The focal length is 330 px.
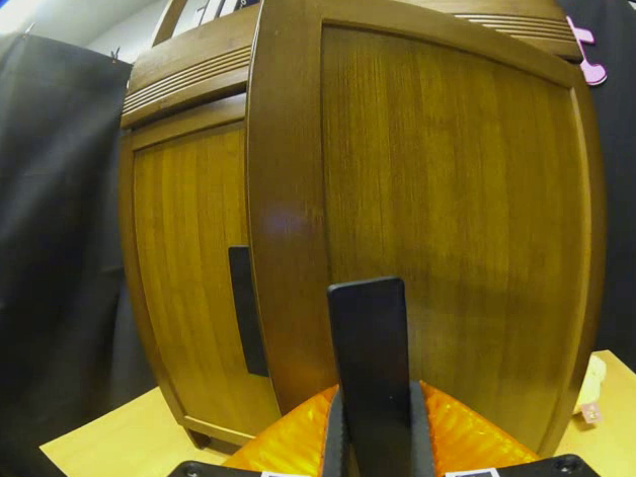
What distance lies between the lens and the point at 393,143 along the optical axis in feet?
0.529

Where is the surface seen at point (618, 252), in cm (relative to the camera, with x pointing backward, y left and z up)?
(-59.3, -79.6, -3.6)

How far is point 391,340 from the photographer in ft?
0.439

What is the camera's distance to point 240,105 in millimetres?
317

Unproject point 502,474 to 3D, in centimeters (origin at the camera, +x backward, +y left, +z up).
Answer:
(-5.4, -4.6, -7.3)

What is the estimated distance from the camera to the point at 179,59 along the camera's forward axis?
1.147 ft

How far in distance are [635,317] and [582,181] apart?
32.24 inches

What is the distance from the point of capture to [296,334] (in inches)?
6.12

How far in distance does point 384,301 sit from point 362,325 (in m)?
0.015

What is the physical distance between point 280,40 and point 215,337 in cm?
35.2

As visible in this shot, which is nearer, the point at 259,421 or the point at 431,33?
the point at 431,33

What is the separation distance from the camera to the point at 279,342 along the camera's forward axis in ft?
0.505

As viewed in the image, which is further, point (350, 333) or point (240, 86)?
point (240, 86)

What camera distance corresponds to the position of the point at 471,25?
0.520ft

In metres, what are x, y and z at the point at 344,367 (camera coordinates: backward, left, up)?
(-0.128, -0.010, -0.062)

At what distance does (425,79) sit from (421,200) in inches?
3.28

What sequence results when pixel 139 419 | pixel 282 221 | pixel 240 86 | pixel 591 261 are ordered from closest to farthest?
pixel 282 221, pixel 591 261, pixel 240 86, pixel 139 419

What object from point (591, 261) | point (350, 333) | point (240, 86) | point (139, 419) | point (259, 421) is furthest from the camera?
point (139, 419)

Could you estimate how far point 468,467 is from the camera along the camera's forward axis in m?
0.067

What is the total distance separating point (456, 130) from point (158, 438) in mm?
777

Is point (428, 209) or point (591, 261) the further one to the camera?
point (591, 261)

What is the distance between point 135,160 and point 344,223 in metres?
0.374

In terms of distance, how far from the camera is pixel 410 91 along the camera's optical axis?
0.161m
